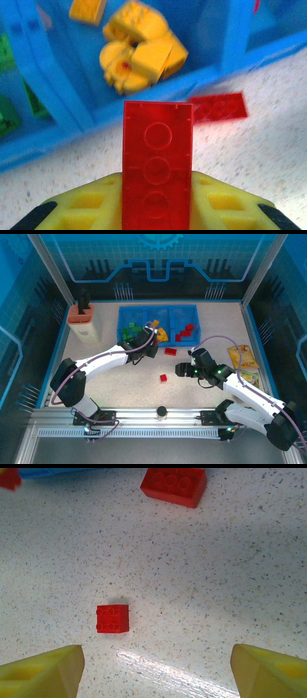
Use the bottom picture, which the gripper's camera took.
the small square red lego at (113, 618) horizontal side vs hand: left
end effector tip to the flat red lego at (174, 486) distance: 6.7 inches
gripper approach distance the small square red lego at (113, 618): 4.0 inches
